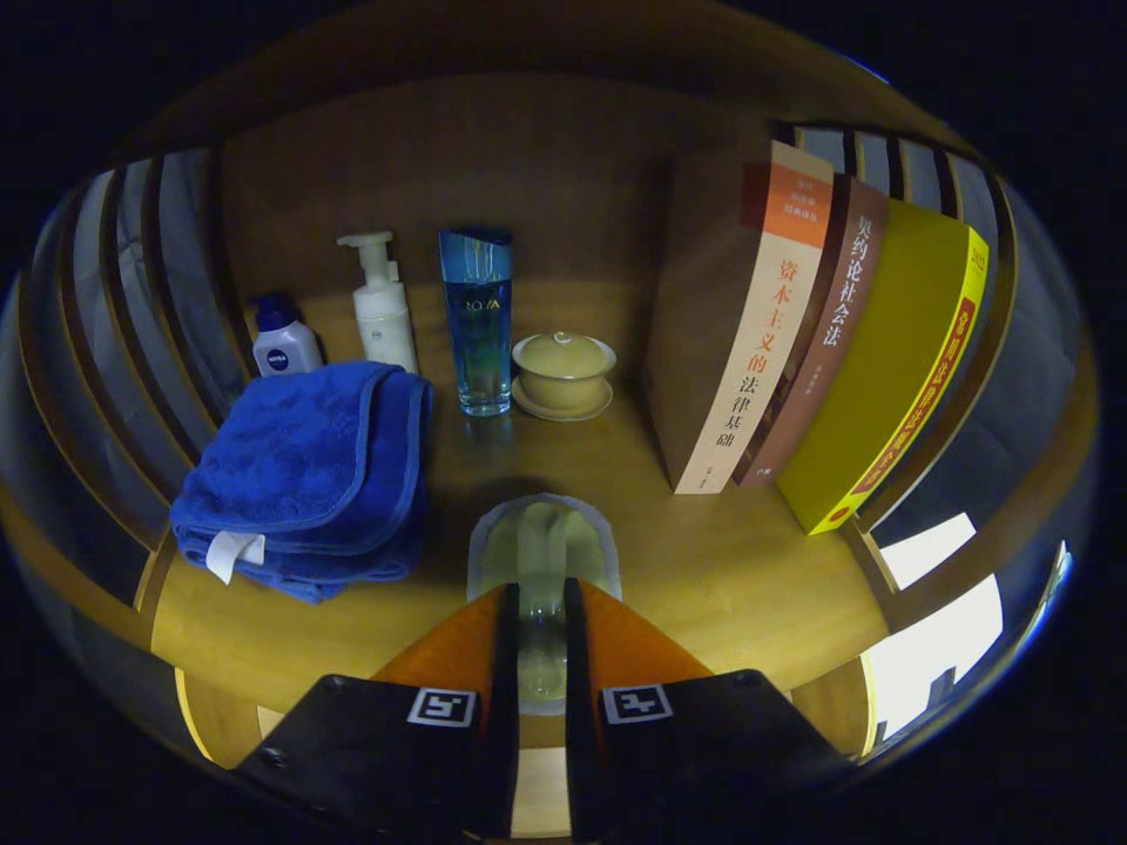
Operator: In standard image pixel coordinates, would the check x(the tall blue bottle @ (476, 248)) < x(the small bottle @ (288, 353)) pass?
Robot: No
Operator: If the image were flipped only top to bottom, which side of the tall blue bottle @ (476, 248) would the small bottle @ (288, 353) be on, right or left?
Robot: Left
